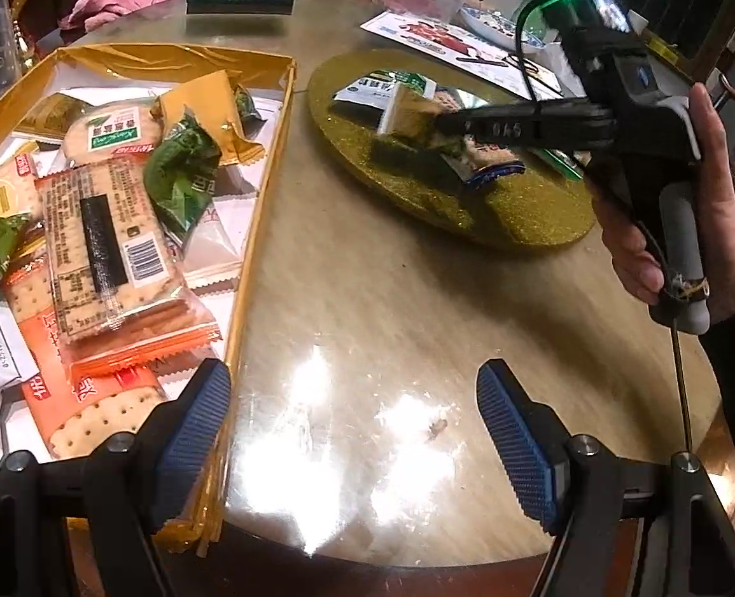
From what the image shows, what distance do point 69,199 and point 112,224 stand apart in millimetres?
35

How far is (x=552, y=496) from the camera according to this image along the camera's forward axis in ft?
0.221

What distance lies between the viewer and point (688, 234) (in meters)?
0.150

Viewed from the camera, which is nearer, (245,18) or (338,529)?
(338,529)

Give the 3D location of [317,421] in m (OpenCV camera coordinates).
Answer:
(-0.026, 0.065, 0.198)

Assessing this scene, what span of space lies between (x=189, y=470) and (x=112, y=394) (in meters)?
0.070

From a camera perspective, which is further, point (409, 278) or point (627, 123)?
point (409, 278)

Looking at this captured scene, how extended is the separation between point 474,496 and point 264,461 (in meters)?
0.115

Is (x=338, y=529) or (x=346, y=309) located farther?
(x=346, y=309)

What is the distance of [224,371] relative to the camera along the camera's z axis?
0.111m

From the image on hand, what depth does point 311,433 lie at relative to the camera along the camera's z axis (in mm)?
194

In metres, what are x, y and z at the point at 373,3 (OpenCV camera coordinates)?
(0.016, -0.486, 0.515)

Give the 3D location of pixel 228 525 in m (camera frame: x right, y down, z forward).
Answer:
(-0.065, 0.111, 0.157)

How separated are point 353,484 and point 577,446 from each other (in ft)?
0.447

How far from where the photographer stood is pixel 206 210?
0.176 meters

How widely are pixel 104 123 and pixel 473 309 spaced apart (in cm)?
28.3

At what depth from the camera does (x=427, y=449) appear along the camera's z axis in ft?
0.668

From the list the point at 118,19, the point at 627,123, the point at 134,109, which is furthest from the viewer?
the point at 118,19

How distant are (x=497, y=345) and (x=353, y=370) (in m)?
0.100

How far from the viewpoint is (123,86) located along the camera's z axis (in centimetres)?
24.7

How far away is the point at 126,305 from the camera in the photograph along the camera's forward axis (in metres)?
0.126

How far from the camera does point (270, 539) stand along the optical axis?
0.159 metres

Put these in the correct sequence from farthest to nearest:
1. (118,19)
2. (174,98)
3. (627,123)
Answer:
1. (118,19)
2. (174,98)
3. (627,123)
